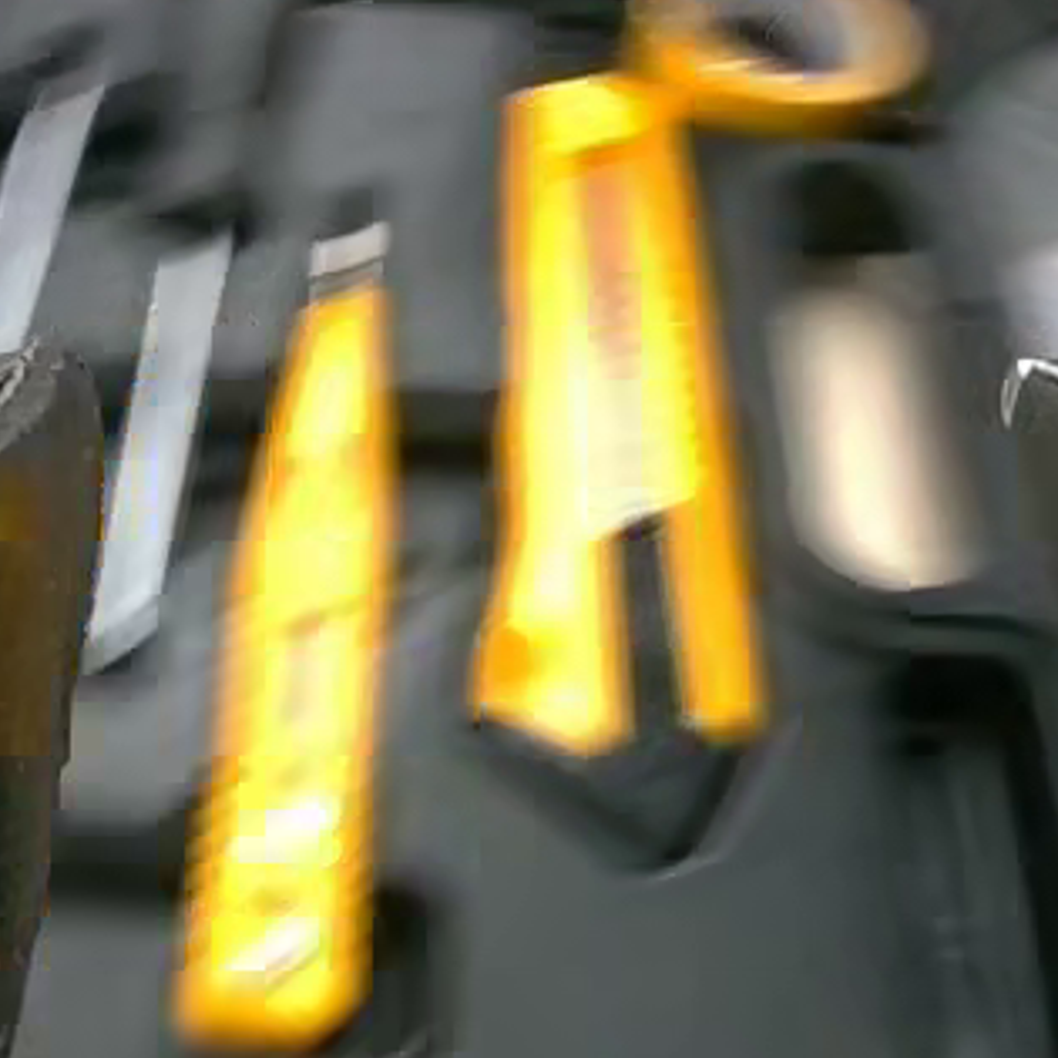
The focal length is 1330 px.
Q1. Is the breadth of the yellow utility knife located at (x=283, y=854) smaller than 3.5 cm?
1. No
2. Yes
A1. 2.

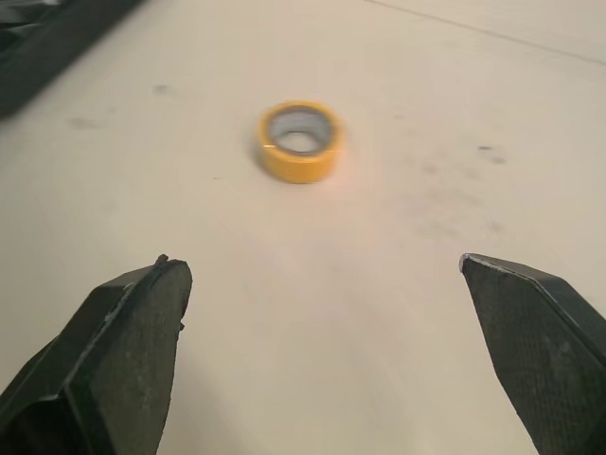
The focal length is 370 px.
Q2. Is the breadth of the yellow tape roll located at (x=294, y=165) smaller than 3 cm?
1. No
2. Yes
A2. 1.

